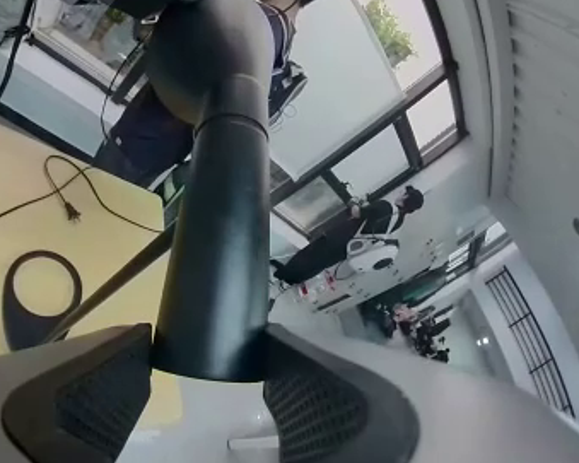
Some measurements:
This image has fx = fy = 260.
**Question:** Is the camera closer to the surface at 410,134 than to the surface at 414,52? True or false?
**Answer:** false

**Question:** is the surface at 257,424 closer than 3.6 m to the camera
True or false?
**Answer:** true

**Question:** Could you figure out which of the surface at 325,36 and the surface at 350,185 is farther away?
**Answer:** The surface at 350,185 is the farther one.

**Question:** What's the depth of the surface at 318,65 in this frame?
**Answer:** It's about 1.68 m away.

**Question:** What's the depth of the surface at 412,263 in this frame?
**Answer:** 2.88 m.

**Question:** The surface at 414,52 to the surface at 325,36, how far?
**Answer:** I get 0.83 m.

